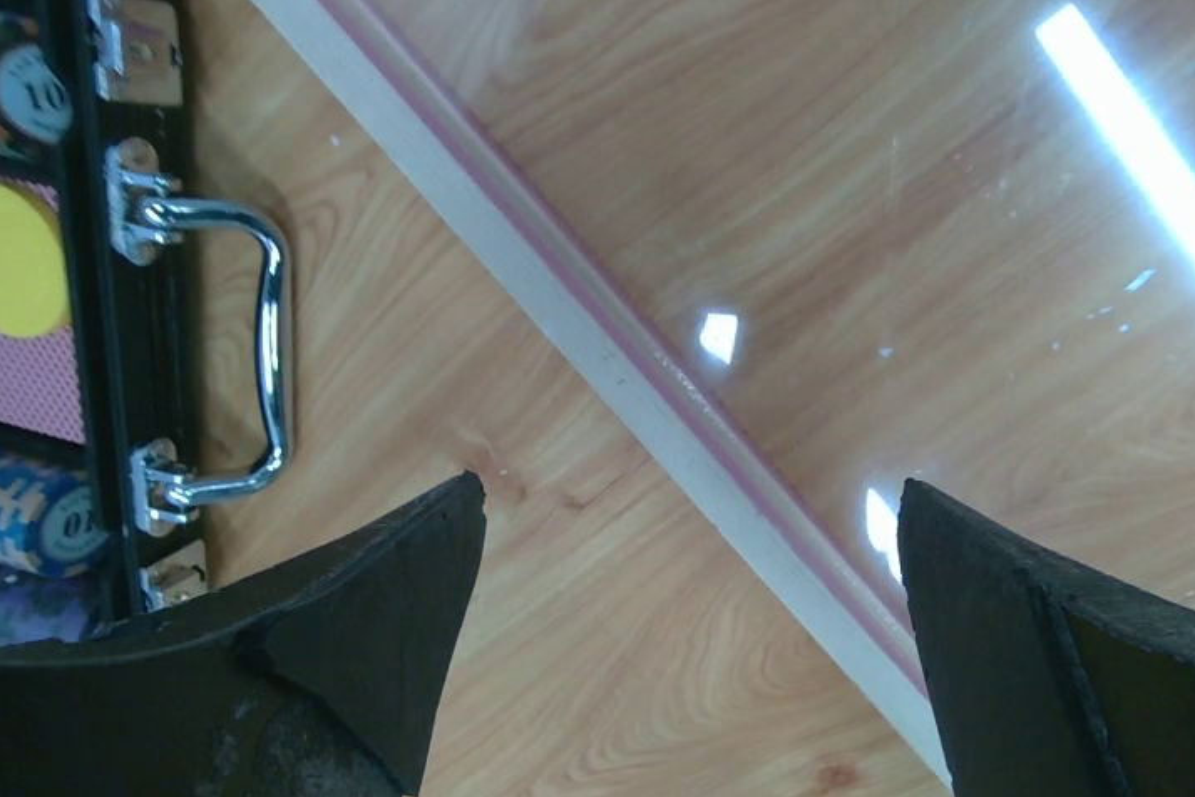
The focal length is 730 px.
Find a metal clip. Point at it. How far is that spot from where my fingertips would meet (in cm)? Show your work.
Where the fingertips would meet: pixel (687, 491), depth ≈ 14.9 cm
Metal clip: pixel (136, 44), depth ≈ 20.0 cm
Ahead = object depth − fingertip depth = 20.0 − 14.9 = 5.1 cm
Right of the fingertips ≈ -15.5 cm
Down from the fingertips ≈ -11.9 cm
Total distance = √(ahead² + right² + down²) = √(5.1² + (-15.5)² + (-11.9)²) = 20.2 cm
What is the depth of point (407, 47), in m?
0.214
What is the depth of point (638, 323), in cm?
22.7
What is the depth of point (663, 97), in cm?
20.5
